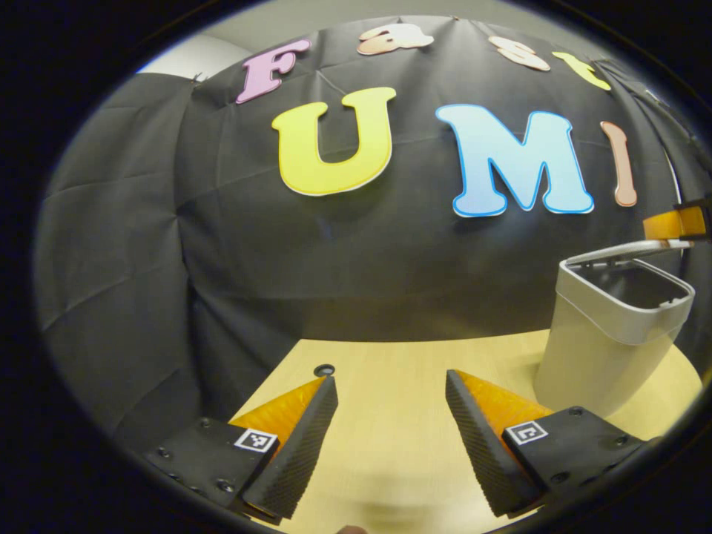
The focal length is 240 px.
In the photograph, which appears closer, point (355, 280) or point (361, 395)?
point (361, 395)

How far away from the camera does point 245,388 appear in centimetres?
75.7

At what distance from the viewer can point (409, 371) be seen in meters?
0.50

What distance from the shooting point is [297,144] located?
21.00 inches

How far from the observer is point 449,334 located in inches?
22.10

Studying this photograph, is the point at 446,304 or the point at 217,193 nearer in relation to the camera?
the point at 446,304

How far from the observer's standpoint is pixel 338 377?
20.40 inches

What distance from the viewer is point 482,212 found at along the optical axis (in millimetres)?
463

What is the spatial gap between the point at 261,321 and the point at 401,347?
43.9 centimetres

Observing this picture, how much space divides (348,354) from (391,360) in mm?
123

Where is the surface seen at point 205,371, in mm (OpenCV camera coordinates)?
(-594, 440, 688)

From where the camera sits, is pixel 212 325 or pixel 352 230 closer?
pixel 352 230

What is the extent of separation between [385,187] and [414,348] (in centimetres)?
46.9

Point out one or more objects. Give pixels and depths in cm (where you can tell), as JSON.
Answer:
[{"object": "light wooden table", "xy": [400, 438], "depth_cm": 31.4}, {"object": "pale desktop bin", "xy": [604, 348]}]

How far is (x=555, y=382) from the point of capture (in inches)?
9.80

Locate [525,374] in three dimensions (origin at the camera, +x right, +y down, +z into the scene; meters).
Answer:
(0.367, 0.273, 0.375)

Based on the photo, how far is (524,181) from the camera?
41.2 centimetres

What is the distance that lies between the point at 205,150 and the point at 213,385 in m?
0.98
